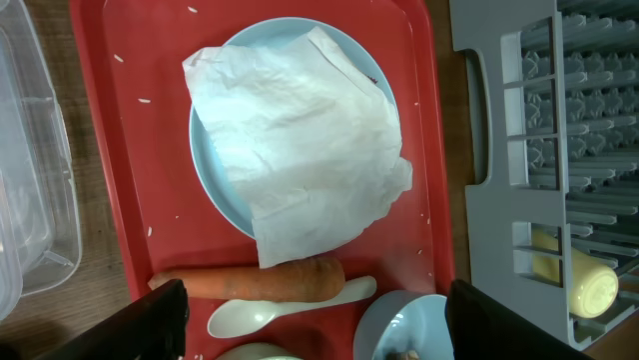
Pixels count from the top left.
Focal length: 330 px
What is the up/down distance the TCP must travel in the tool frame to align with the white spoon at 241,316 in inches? Down: 5 inches.
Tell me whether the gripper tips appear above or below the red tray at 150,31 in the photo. Below.
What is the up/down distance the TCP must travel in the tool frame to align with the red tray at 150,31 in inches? Up: 3 inches.
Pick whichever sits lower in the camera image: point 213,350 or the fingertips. Point 213,350.
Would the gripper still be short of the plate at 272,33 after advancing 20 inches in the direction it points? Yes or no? No.
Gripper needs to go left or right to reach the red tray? Left.
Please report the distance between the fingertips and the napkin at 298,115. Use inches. 6 inches.
